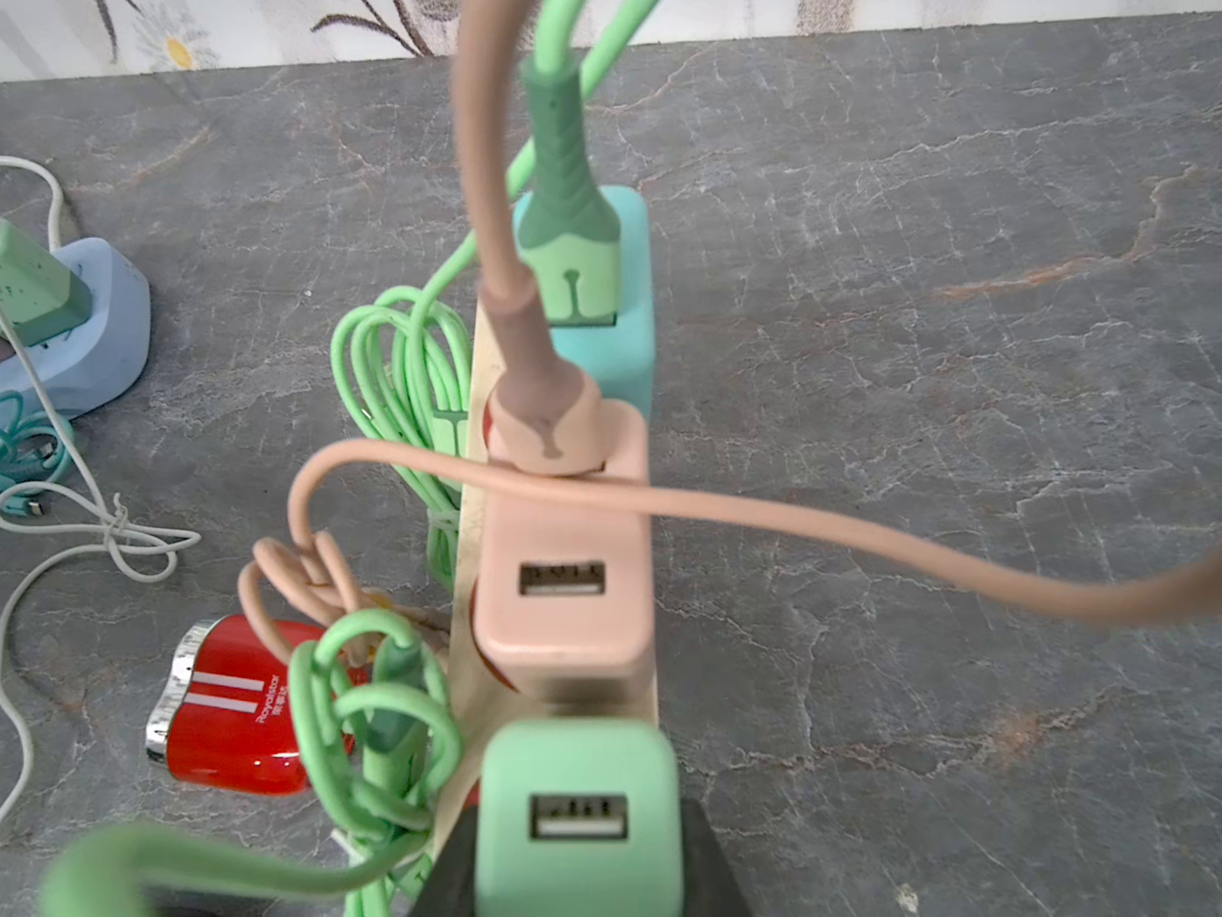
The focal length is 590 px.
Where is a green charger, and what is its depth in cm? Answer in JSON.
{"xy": [578, 819], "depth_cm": 7.4}
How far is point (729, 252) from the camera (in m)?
0.285
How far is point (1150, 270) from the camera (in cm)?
23.9
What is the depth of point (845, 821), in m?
0.185
